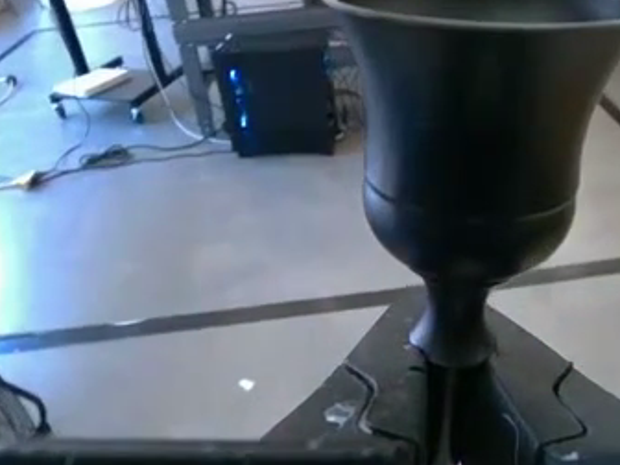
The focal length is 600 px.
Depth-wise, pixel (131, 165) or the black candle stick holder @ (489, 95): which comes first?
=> the black candle stick holder @ (489, 95)
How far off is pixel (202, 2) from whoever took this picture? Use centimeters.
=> 281.4 cm
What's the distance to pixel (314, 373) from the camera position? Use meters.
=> 1.693 m
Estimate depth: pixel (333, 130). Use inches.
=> 108.2 in
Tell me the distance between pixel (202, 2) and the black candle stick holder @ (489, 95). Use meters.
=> 2.984 m
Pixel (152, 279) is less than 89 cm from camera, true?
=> no
